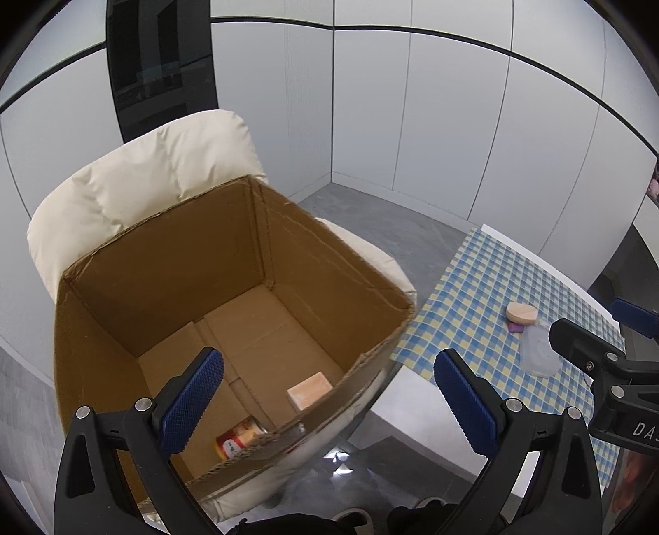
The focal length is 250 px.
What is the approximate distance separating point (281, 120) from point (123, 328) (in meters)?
1.09

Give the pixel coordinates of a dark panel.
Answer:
(161, 62)

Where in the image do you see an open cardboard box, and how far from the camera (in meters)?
[313, 264], 0.298 meters

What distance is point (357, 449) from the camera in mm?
605

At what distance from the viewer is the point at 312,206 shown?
140.7 centimetres

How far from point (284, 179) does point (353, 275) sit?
1150mm

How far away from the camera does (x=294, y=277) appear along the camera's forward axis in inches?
14.35

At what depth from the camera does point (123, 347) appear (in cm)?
29.8

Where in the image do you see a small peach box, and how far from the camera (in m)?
[310,390], 0.292 m

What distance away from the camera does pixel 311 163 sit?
134.9 cm

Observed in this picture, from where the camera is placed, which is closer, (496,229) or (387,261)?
(387,261)

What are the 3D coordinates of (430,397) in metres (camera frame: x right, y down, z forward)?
(0.136, 0.158, 0.289)

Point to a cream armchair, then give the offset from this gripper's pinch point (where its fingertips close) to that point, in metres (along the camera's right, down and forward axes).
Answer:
[136, 177], offset (-0.354, -0.222, 0.210)

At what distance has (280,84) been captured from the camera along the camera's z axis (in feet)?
2.84

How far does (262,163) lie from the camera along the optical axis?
3.459ft

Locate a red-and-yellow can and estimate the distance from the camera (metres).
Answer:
[240, 437], 0.233 metres

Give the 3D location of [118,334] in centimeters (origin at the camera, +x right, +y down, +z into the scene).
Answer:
(-32.1, 8.6, 28.3)

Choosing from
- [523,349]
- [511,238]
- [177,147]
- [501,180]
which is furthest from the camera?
[511,238]

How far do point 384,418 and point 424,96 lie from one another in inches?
50.85

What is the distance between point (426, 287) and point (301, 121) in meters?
1.01

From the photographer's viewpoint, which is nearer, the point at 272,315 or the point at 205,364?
the point at 205,364

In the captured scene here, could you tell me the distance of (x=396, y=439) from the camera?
288 millimetres
